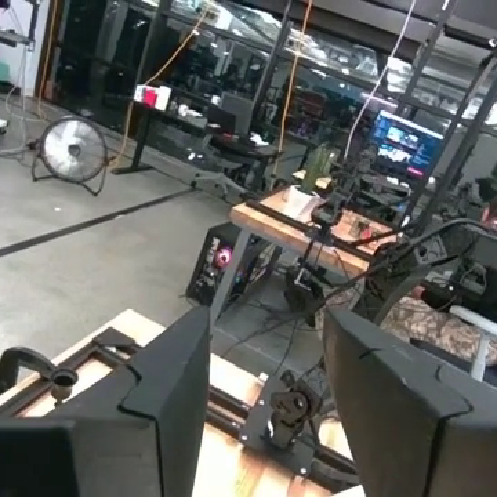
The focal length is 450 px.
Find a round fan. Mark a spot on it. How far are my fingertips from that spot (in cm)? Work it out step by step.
Where the fingertips would meet: at (270, 332), depth ≈ 11.0 cm
Round fan: at (71, 145), depth ≈ 394.9 cm
Ahead = object depth - fingertip depth = 394.9 - 11.0 = 383.9 cm
Right of the fingertips ≈ -141.2 cm
Down from the fingertips ≈ -97.8 cm
Straight-line distance = √(ahead² + right² + down²) = √(383.9² + (-141.2)² + (-97.8)²) = 420.6 cm
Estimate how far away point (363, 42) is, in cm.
437.3
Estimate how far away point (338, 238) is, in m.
2.094
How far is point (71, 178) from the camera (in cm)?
407.3
